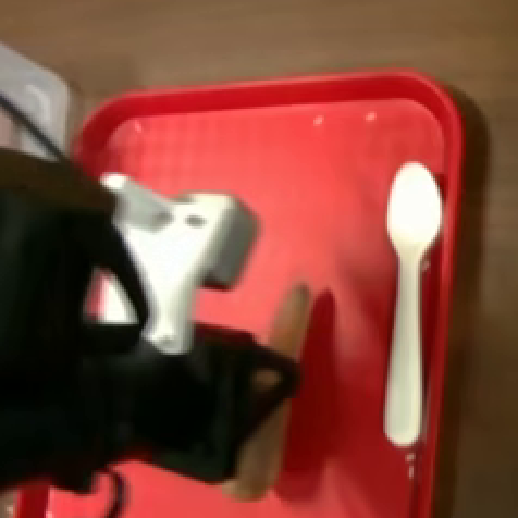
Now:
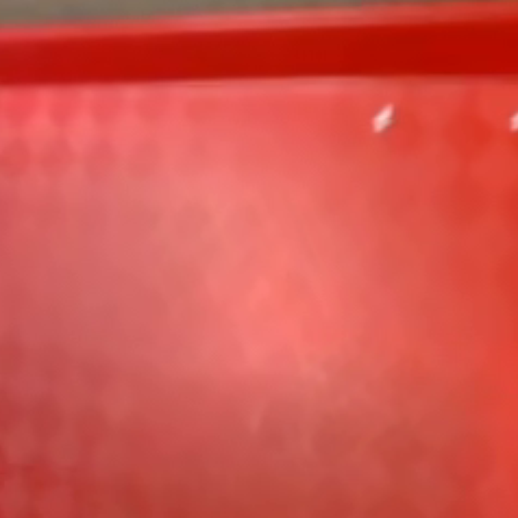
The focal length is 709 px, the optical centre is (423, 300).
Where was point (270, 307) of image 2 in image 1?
[272, 200]
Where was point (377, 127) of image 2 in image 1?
[316, 124]
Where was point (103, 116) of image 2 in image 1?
[200, 127]
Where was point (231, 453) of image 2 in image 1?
[256, 262]
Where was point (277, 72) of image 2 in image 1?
[276, 104]
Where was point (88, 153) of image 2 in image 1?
[193, 143]
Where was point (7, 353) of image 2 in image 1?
hidden
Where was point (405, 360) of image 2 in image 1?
[326, 214]
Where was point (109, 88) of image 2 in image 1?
[203, 114]
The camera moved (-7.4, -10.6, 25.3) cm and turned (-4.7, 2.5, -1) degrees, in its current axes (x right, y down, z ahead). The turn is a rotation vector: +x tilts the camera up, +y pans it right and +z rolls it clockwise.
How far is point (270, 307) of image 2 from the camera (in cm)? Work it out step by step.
Match in image 1: (272, 200)
Lens distortion: small
Without the rotation = (272, 200) rotated by (4.7, -2.5, 1) degrees = (239, 135)
Shift in y = 135 - 307 = -172 px
Pixels from centre = 135 - 300 = -165 px
Depth = (focal length · move down - pixels from centre · move ahead) / shift = (709 · (-10.6) - (-165) · 25.3) / (-172) = (-7515.4 - (-4174.5)) / (-172) = -3340.9 / (-172) = 19.4 cm
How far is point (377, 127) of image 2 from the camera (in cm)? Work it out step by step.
Match in image 1: (316, 124)
Lens distortion: small
Without the rotation = (316, 124) rotated by (4.7, -2.5, 1) degrees = (285, 57)
Shift in x = 285 - 377 = -92 px
Pixels from centre = 285 - 423 = -138 px
Depth = (focal length · move right - pixels from centre · move ahead) / shift = (709 · (-7.4) - (-138) · 25.3) / (-92) = (-5246.6 - (-3491.4)) / (-92) = -1755.2 / (-92) = 19.1 cm
